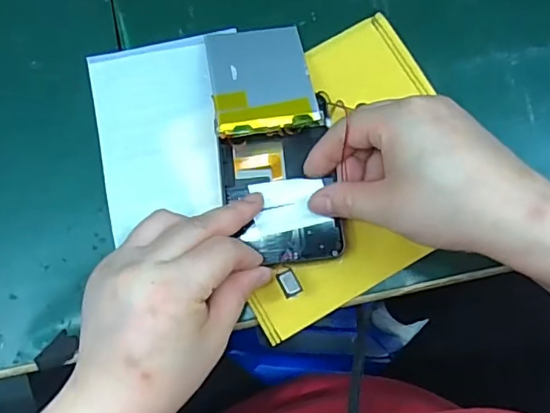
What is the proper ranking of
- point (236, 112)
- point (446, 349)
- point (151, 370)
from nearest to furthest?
1. point (151, 370)
2. point (236, 112)
3. point (446, 349)

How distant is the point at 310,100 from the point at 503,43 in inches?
5.67

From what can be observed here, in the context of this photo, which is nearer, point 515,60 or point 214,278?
point 214,278

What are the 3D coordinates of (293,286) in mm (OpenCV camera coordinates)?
(11, 46, 306)

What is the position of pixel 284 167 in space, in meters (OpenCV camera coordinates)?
(0.006, -0.025, 0.336)

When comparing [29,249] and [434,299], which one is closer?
[29,249]

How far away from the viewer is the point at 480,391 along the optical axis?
50.6 cm

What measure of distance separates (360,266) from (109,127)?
0.603ft

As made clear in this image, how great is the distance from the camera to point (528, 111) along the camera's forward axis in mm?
351

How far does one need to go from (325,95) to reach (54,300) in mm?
214

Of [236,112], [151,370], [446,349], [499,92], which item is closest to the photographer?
[151,370]

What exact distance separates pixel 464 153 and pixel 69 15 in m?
0.27

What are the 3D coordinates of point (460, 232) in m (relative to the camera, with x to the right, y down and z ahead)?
(0.090, 0.012, 0.256)

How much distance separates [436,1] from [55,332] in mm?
332

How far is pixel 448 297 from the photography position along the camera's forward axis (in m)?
0.52

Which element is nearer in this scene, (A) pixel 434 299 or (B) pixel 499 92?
(B) pixel 499 92

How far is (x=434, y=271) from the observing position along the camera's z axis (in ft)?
1.09

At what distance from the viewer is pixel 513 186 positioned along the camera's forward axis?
9.89 inches

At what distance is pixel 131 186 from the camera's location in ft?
1.08

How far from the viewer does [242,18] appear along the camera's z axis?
0.36 meters

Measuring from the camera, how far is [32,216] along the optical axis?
0.34 m

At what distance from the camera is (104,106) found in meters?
0.34

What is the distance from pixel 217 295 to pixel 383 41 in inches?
7.91
